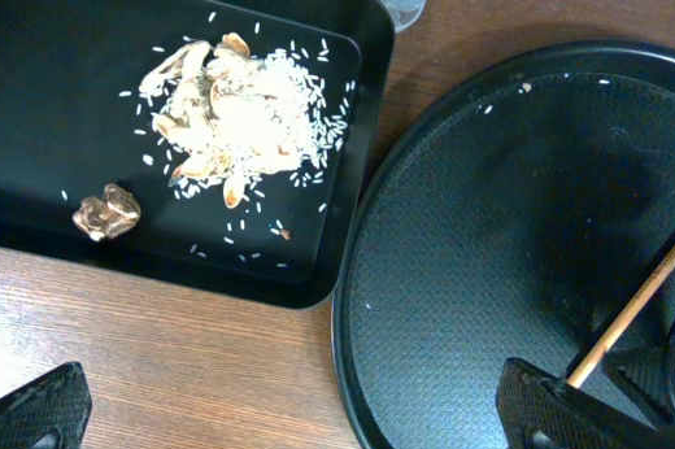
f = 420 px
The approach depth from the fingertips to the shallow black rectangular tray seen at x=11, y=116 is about 0.196 m.
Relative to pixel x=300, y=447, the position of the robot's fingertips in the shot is higher.
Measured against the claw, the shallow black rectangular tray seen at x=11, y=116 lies left.
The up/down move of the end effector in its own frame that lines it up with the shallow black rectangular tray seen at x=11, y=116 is 0.024 m up.
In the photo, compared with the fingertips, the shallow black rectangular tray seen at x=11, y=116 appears higher.
